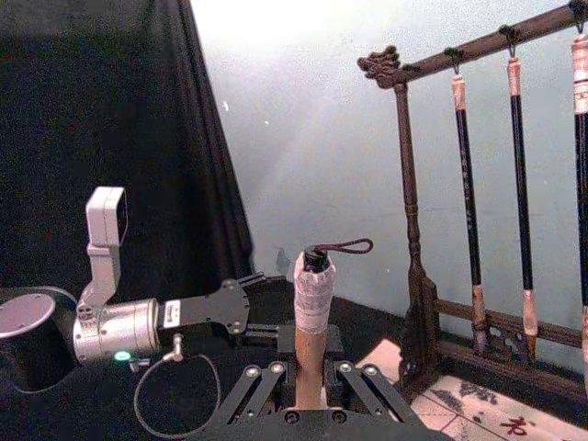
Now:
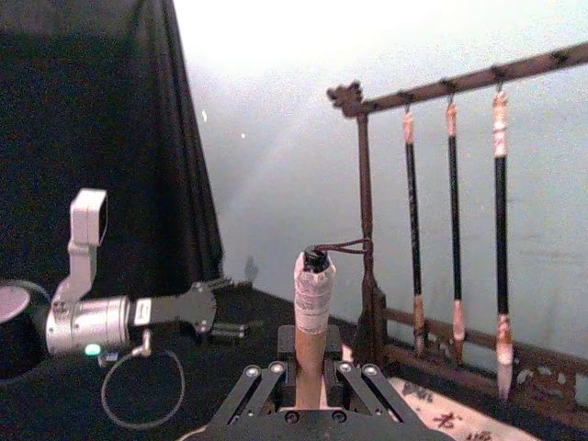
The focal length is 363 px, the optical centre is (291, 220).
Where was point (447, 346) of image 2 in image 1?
[515, 342]
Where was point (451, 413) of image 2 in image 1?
[521, 418]
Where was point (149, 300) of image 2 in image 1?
[178, 302]
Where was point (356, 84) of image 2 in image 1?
[392, 48]
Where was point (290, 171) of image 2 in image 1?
[319, 156]
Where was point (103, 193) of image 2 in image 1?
[120, 191]
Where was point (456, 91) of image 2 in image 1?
[519, 40]
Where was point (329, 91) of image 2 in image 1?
[360, 62]
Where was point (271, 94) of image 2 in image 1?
[294, 75]
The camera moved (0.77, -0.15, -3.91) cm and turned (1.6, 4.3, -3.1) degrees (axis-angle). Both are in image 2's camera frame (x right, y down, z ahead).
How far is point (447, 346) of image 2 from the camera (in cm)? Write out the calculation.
Same point in image 1: (515, 342)
Lens distortion: small
Without the rotation = (515, 342) rotated by (-1.6, -4.3, 3.1) degrees = (474, 359)
Disparity in x = 474 − 447 = 27 px
Pixels from centre = 474 − 291 = 183 px
Depth = (focal length × move right − pixels from centre × move ahead) ÷ disparity = (363 × 0.77 − 183 × (-3.91)) ÷ 27 = (279.51 − (-715.53)) ÷ 27 = 995.04 ÷ 27 = 36.9 cm
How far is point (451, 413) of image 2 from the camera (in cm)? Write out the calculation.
Same point in image 1: (521, 418)
Lens distortion: small
Without the rotation = (521, 418) rotated by (-1.6, -4.3, 3.1) degrees = (477, 434)
Disparity in x = 477 − 451 = 26 px
Pixels from centre = 477 − 291 = 186 px
Depth = (focal length × move right − pixels from centre × move ahead) ÷ disparity = (363 × 0.77 − 186 × (-3.91)) ÷ 26 = (279.51 − (-727.26)) ÷ 26 = 1006.77 ÷ 26 = 38.7 cm
